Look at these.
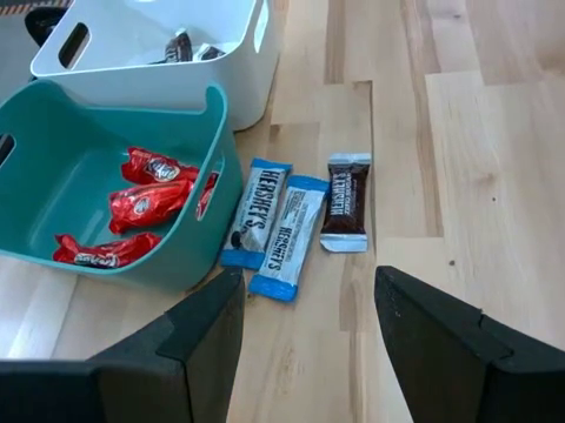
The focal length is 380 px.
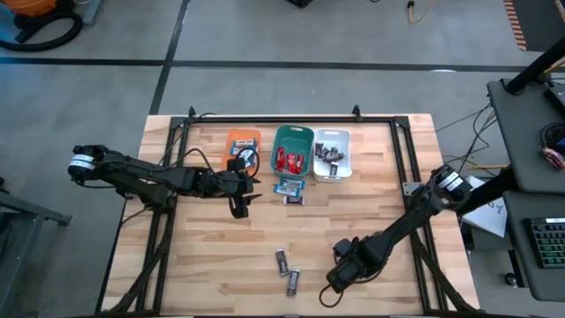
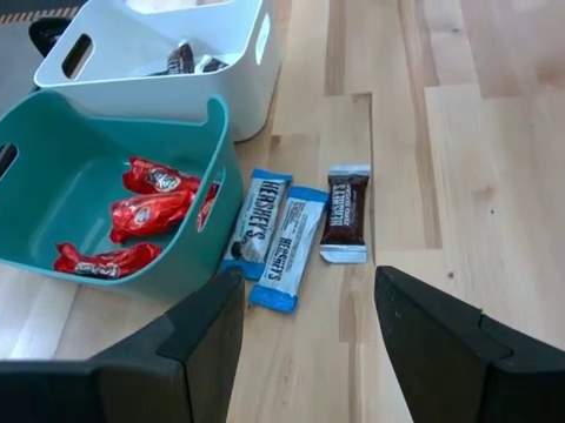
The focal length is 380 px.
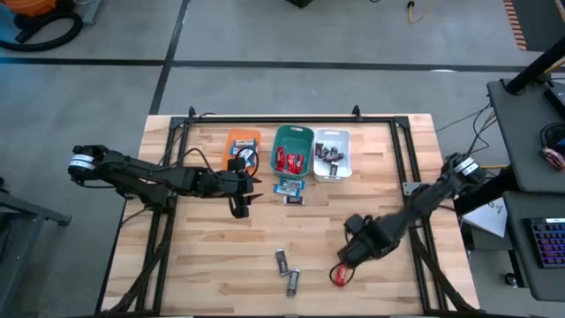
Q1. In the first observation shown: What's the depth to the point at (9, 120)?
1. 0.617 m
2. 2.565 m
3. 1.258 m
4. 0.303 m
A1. 4. 0.303 m

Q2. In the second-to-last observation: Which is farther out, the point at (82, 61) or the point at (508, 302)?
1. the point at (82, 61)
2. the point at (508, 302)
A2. 1. the point at (82, 61)

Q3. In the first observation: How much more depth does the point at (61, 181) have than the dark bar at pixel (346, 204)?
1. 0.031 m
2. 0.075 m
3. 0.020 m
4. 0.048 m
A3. 2. 0.075 m

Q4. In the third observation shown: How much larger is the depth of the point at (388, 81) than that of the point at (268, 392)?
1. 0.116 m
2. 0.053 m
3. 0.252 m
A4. 1. 0.116 m

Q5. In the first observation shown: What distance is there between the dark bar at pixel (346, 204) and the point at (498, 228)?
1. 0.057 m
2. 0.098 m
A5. 2. 0.098 m

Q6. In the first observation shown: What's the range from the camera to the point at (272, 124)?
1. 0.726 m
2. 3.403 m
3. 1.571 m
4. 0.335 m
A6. 4. 0.335 m

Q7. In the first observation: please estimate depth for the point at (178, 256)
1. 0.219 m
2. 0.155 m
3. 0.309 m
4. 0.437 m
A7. 1. 0.219 m

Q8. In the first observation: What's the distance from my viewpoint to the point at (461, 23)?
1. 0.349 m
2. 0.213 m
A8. 1. 0.349 m

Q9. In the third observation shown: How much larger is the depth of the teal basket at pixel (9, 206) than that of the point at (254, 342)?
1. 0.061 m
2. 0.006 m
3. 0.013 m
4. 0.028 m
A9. 1. 0.061 m

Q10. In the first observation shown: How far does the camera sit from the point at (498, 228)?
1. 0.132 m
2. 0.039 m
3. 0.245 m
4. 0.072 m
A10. 3. 0.245 m

